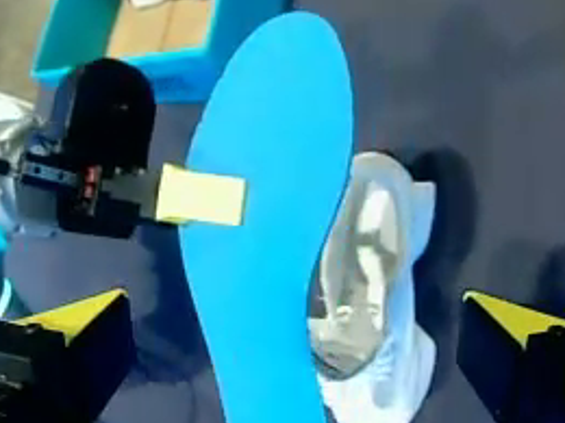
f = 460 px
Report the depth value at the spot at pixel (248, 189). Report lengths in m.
0.211
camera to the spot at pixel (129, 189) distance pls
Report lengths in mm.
226
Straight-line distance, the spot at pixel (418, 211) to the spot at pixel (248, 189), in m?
0.273
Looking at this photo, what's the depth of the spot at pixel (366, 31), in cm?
52.4
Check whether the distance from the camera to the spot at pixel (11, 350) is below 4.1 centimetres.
Nope.
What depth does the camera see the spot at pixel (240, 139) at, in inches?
8.6
